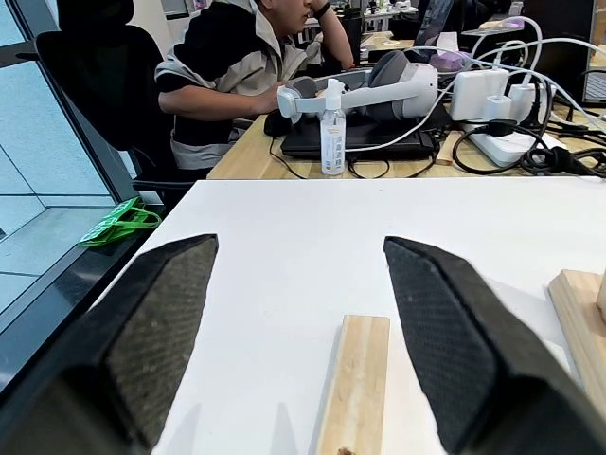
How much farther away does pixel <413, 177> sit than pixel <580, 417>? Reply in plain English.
My estimate is 40.7 centimeters.

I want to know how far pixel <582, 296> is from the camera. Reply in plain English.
Estimated at 21.8 centimeters.

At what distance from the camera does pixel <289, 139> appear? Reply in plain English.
About 55.7 centimeters from the camera.

